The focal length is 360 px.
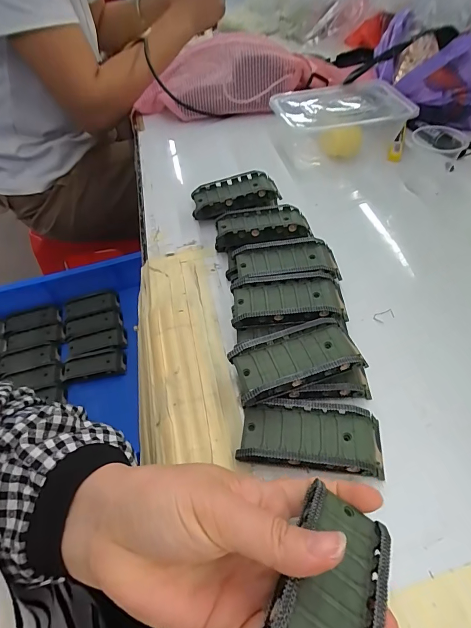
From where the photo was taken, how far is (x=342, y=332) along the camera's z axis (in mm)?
289

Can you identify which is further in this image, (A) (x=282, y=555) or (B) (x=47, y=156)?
(B) (x=47, y=156)

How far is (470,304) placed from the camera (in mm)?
352

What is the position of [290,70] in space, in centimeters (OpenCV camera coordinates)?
(8.7, -38.0, 56.9)

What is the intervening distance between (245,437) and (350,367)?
0.09m

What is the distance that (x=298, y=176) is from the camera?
47.8 cm

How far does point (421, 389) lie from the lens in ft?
0.95

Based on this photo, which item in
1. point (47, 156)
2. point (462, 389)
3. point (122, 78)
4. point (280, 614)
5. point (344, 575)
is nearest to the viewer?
point (280, 614)

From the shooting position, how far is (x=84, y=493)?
0.622 ft

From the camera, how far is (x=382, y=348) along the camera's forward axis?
0.31 meters

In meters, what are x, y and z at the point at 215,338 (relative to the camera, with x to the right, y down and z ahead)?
(-0.018, 0.021, 0.323)

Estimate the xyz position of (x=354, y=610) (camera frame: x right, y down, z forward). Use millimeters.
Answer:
(51, 128, 157)

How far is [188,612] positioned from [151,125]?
620mm

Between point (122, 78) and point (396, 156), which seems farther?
point (122, 78)

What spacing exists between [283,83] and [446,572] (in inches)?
24.77

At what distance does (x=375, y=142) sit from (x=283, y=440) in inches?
16.36

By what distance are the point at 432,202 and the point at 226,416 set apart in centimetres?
35.7

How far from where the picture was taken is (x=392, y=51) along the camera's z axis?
468mm

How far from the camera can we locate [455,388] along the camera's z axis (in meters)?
0.29

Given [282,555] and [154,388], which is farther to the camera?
[154,388]

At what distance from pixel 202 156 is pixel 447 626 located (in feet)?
2.00

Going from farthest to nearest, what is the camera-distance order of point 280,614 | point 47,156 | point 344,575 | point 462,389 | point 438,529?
point 47,156 → point 462,389 → point 438,529 → point 344,575 → point 280,614

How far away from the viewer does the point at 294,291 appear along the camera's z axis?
320 mm
